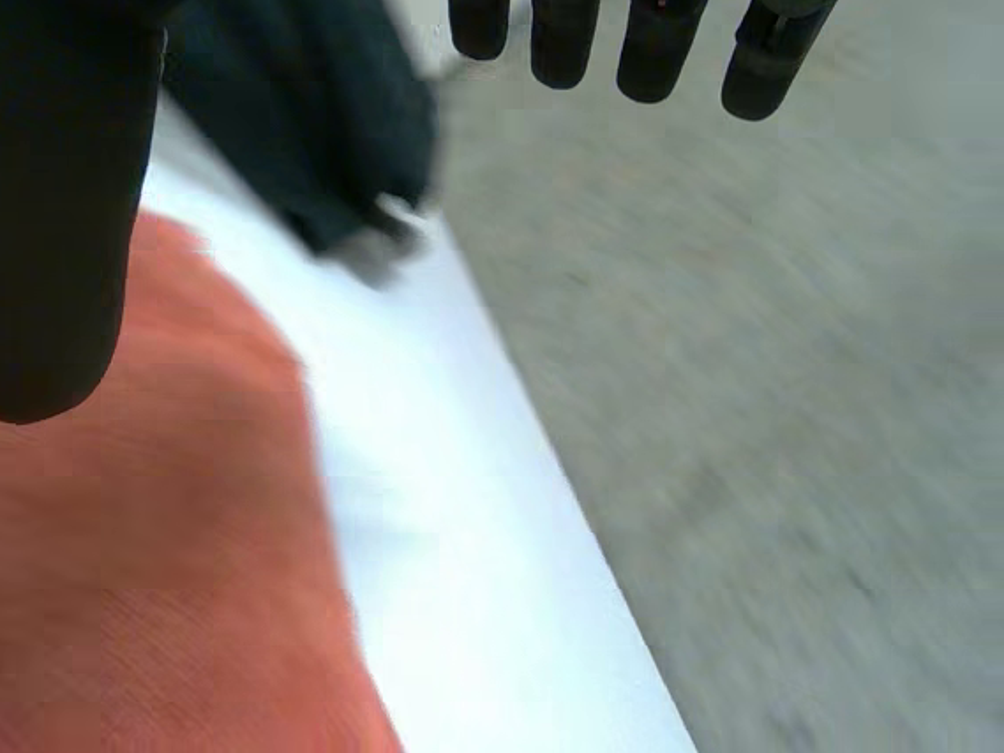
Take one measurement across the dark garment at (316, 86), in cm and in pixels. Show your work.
True size ≈ 13.8 cm
Endpoints: (228, 162), (390, 23)
Size in the image = √((390 - 228)² + (162 - 23)²) = 213 px
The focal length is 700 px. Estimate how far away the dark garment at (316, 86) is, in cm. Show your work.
Distance = focal length × true size / size in the image = 700 × 13.8 / 213 = 45.4 cm
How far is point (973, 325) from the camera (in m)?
0.52
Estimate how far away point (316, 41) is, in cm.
42.7
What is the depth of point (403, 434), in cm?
40.6
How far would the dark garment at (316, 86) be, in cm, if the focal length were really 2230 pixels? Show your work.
Distance = focal length × true size / size in the image = 2230 × 13.8 / 213 = 144.5 cm
